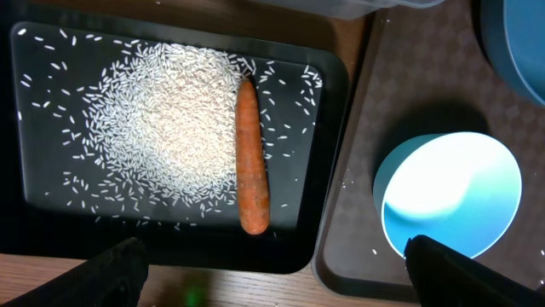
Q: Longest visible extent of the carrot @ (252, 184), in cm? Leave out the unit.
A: 12.9
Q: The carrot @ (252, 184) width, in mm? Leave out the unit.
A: 22
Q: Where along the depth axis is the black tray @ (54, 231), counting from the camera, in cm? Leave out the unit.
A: 24.7
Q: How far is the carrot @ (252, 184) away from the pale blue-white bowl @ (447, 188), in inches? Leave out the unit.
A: 7.5
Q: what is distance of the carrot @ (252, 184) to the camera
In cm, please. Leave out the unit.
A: 22.9
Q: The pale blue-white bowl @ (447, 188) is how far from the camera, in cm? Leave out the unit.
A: 26.7
